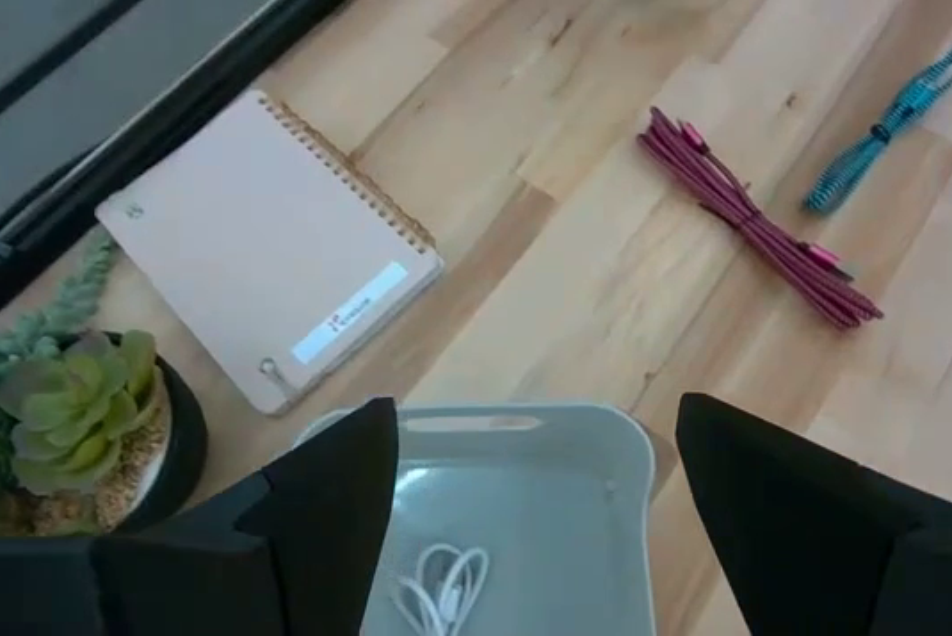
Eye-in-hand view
Q1. Do you know how wide the white notebook is?
(a) 13 cm (b) 7 cm
A1. a

Q2. Compute the depth of the white notebook in camera coordinates.
(a) 53 cm (b) 84 cm (c) 132 cm (d) 34 cm
A2. d

Q3. Guess how far the tray is from the lens.
(a) 29 cm (b) 59 cm
A3. a

